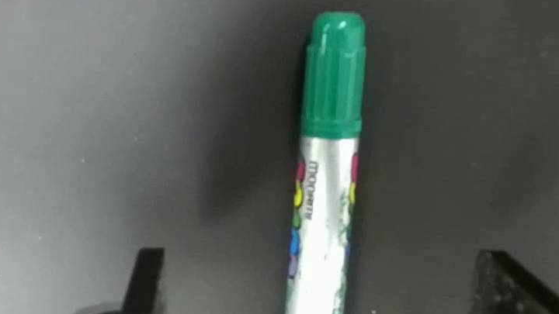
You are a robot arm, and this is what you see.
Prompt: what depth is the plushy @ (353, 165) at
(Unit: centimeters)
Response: not in view

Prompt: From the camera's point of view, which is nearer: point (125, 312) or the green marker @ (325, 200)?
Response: point (125, 312)

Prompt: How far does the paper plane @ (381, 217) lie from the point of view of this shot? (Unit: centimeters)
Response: can't see any paper plane

